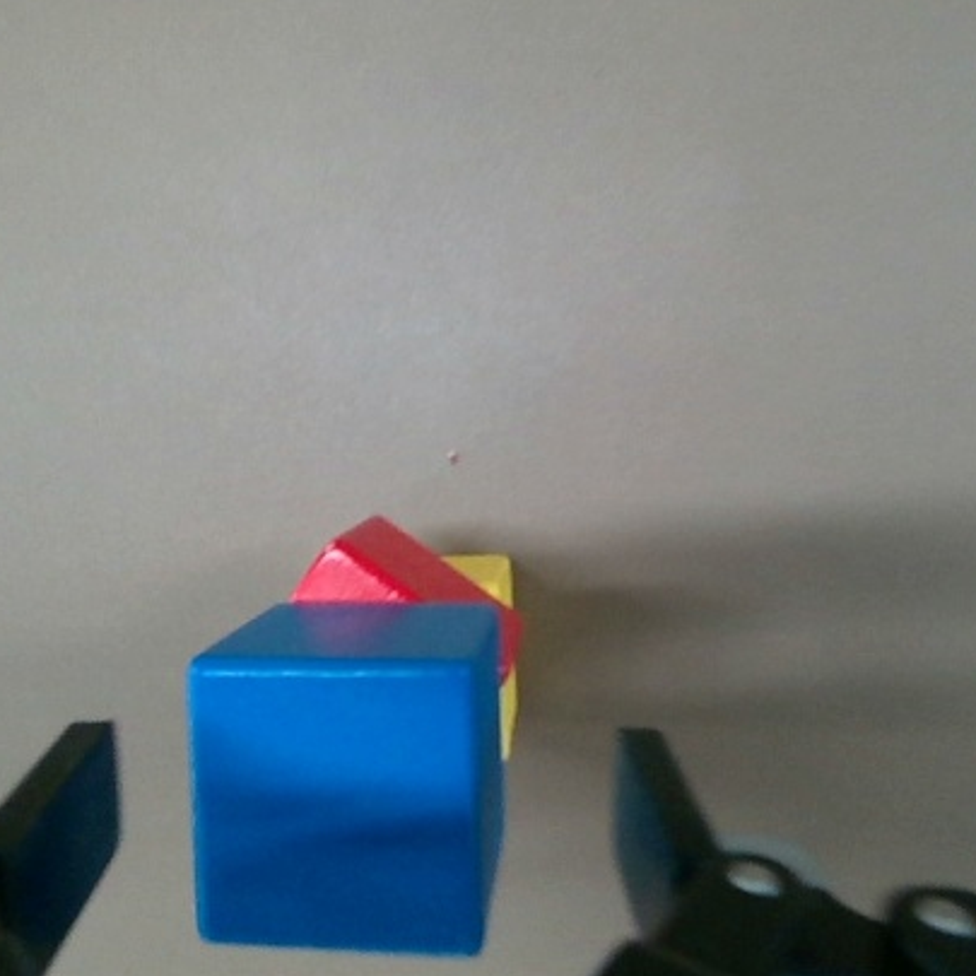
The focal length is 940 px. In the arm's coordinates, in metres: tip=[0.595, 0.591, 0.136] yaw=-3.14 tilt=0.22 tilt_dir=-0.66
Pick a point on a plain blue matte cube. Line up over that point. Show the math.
Plain blue matte cube: at (343, 719)
Spot straight below the gripper: (376, 760)
Gap right in the image ≈ 0.004 m
Gap up in the image ≈ 0.017 m
Image right, in the arm's axes = (cos(yaw), sin(yaw)) = (cos(-3.14), sin(-3.14)) = (-1.000, -0.002)
Image up, in the arm's axes = (-sin(yaw), cos(yaw)) = (0.002, -1.000)
Move = gap right · image right + gap up · image up = 0.004 · (-1.000, -0.002) + 0.017 · (0.002, -1.000) = (-0.004, -0.017) m
Target = tip + move = (0.595, 0.591) + (-0.004, -0.017) = (0.591, 0.574) m
Distance to move = √((-0.004)² + (-0.017)²) = 0.017 m
Lined up before the move (within 0.02 m)? 0.017 < 0.02, so yes
